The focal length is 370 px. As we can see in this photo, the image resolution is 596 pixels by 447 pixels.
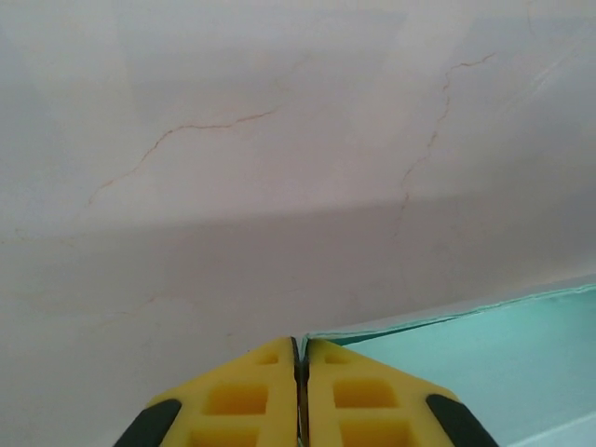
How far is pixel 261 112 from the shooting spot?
0.813ft

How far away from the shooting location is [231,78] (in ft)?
0.836

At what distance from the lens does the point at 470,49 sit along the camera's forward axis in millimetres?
331

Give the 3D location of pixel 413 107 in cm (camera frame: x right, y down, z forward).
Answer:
(8.9, -8.9, 28.2)

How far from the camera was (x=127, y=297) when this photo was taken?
180 millimetres

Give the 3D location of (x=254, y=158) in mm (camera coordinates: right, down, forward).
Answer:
(-28, -40, 231)

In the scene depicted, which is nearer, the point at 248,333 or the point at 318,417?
the point at 318,417

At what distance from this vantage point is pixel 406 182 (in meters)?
0.249

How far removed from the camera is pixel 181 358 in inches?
6.85

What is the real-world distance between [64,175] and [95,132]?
3.2 centimetres

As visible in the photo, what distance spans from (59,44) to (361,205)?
22.3cm

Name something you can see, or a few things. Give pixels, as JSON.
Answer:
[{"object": "paper box", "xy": [484, 358]}]

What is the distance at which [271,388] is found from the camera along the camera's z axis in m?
0.069

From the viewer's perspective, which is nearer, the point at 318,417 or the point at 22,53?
the point at 318,417

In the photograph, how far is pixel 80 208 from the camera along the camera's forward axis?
194 millimetres

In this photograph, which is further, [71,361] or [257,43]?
[257,43]

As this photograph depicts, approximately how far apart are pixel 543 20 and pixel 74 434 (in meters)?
0.515

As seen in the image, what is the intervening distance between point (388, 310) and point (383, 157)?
106 mm
